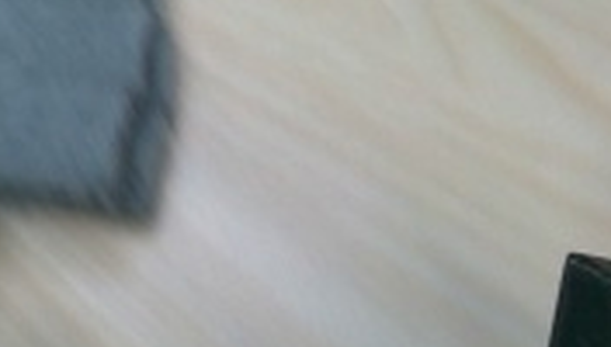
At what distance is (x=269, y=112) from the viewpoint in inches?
6.79

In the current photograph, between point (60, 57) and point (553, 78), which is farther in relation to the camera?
point (553, 78)

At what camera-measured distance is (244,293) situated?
0.149 m

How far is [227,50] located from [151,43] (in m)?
0.020

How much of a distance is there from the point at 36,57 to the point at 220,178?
48 millimetres

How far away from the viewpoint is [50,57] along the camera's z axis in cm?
15.8

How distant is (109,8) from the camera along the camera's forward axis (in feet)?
0.551

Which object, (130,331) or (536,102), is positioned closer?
(130,331)

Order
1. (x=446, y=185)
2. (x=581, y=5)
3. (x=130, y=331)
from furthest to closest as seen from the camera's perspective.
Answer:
(x=581, y=5), (x=446, y=185), (x=130, y=331)

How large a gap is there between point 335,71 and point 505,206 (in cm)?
4.8

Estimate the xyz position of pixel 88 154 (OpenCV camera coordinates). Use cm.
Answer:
(-4.3, -0.4, 14.6)

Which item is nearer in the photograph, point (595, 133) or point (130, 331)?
point (130, 331)

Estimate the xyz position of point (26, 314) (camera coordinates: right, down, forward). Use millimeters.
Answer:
(-55, 28, 141)

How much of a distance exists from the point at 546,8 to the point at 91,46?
0.107 metres

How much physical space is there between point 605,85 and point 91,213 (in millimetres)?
116

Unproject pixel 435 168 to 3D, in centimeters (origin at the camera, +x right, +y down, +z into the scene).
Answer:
(2.6, -0.1, 16.9)

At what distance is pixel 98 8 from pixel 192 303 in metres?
0.071

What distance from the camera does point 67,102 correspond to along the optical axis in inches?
5.99

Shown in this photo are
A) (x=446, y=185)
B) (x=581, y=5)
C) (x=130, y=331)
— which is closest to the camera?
(x=130, y=331)

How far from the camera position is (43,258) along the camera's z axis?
0.147m

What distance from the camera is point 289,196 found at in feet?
0.530

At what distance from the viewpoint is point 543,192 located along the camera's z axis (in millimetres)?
168

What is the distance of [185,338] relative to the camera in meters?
0.142
